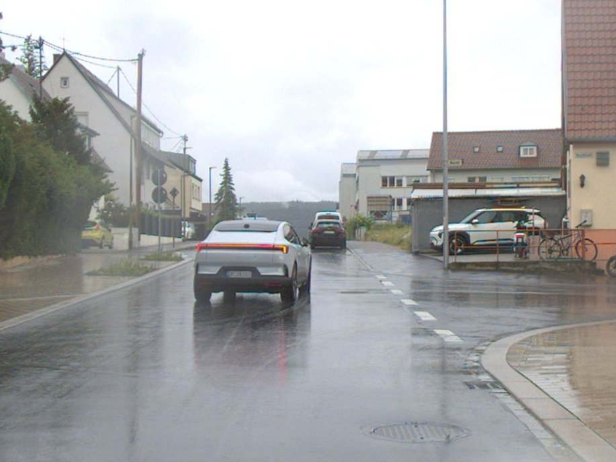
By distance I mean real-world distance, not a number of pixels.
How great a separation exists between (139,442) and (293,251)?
1359 centimetres

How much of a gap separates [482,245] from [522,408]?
30.0 m

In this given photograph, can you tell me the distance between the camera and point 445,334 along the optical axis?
1518cm

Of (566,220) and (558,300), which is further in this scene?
(566,220)

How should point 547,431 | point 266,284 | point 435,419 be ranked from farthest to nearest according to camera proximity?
point 266,284
point 435,419
point 547,431

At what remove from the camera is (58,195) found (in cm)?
3392

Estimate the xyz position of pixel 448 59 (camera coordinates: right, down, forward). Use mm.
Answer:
(4205, -4916, 32355)

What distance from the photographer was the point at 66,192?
1349 inches

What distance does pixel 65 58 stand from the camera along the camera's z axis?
7717 centimetres

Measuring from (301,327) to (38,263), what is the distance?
17.1 metres

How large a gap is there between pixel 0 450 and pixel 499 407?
404 cm

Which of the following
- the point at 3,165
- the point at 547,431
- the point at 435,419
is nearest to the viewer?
the point at 547,431

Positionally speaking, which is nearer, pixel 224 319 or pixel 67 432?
pixel 67 432

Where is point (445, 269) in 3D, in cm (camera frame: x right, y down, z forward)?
(409, 109, 3208)

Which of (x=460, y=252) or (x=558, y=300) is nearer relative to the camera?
(x=558, y=300)

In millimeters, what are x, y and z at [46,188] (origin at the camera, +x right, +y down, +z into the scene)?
(-7705, -1211, 32250)

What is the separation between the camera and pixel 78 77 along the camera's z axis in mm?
77204

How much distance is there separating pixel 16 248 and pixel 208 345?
13.6 metres

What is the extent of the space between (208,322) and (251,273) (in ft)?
4.06

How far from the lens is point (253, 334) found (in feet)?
66.8

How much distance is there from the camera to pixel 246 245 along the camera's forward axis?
20.4 m

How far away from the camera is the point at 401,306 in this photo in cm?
2009

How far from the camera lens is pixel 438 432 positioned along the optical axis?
26.9 ft
